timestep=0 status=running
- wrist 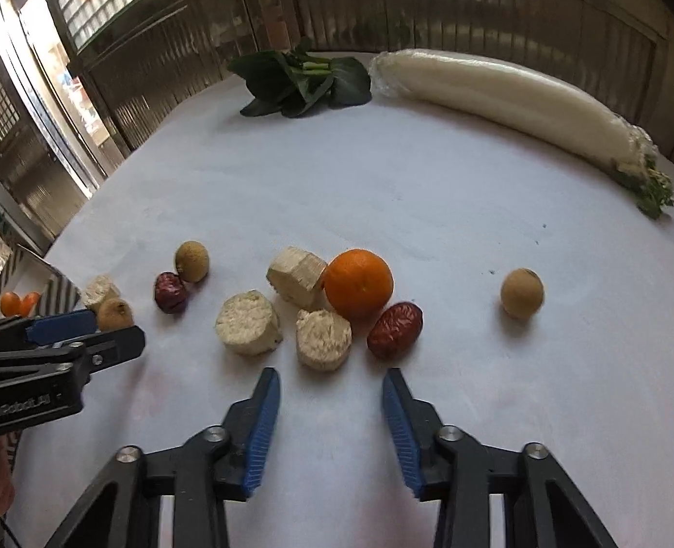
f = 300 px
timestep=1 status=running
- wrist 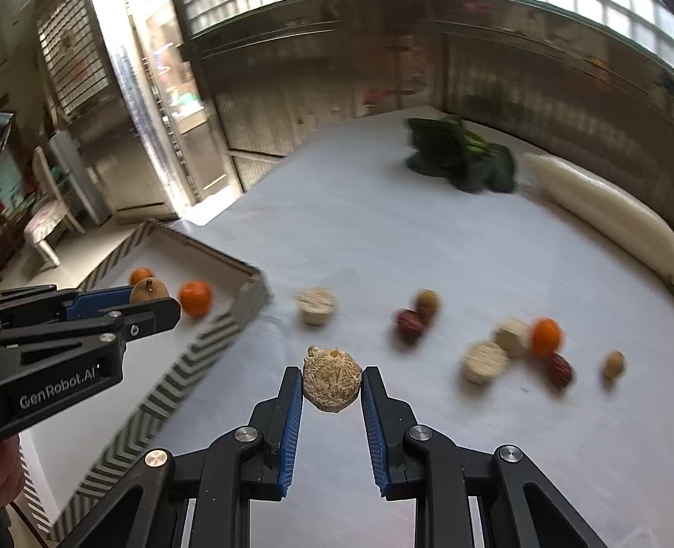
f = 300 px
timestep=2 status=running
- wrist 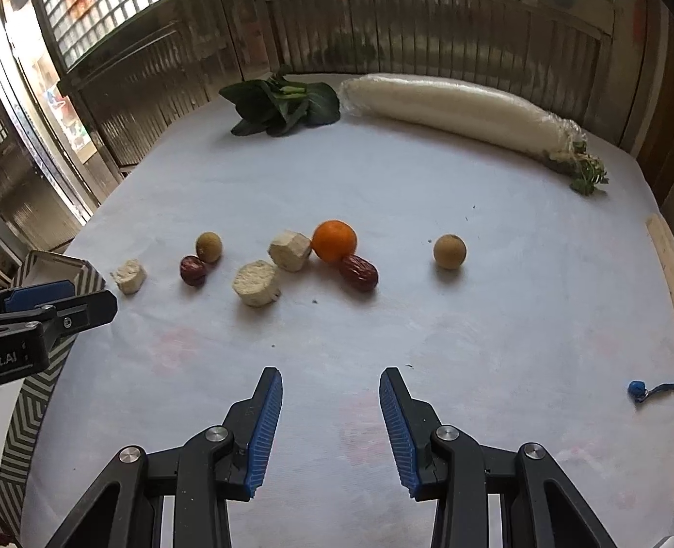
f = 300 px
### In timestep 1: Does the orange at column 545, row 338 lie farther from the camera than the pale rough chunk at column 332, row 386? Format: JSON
{"value": true}

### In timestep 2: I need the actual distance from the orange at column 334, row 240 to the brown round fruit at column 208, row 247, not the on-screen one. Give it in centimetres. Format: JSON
{"value_cm": 10.2}

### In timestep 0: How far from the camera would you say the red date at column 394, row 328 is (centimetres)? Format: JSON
{"value_cm": 12.5}

